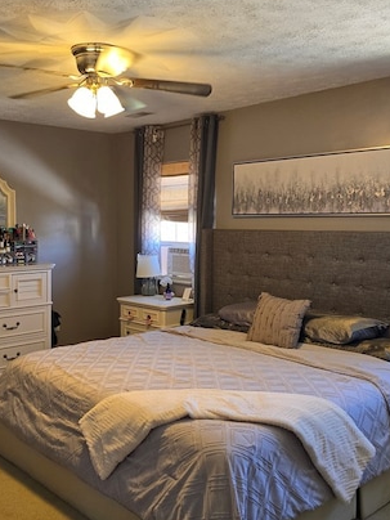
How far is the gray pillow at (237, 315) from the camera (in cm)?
417.8
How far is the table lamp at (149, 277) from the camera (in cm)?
531.6
